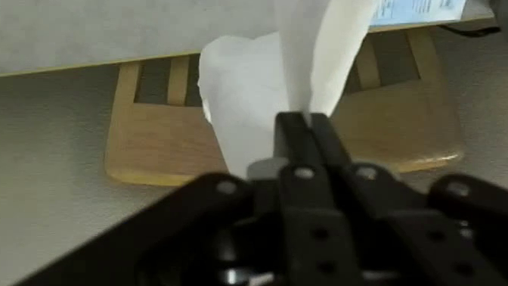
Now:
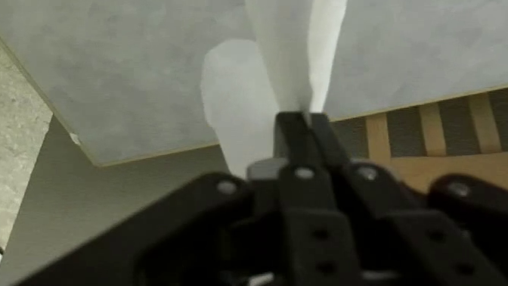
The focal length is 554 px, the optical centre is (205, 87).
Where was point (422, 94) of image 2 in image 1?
[164, 45]
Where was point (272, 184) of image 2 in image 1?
on the gripper
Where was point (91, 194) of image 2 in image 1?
out of view
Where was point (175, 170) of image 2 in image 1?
out of view
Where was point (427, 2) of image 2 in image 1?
out of view
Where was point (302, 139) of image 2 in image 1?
on the gripper
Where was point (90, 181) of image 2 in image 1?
out of view
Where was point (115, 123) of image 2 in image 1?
out of view
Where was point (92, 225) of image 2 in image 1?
out of view
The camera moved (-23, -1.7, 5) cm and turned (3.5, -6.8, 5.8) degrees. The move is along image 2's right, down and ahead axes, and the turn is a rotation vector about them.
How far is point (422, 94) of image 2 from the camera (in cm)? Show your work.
Same point in image 1: (164, 45)
Lens distortion: small
Corrected for the turn = (164, 45) rotated by (-3.5, 6.8, -5.8) degrees = (227, 80)
Shift in x = 227 - 422 = -195 px
Pixels from centre = 227 - 205 = 22 px
Depth = (focal length · move right - pixels from centre · move ahead) / shift = (554 · (-23) - 22 · 5) / (-195) = (-12742 - 110) / (-195) = -12852 / (-195) = 65.9 cm
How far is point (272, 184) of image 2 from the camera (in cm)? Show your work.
Same point in image 1: it moves with the camera, so can't triangulate
Estimated depth ≈ 13.2 cm
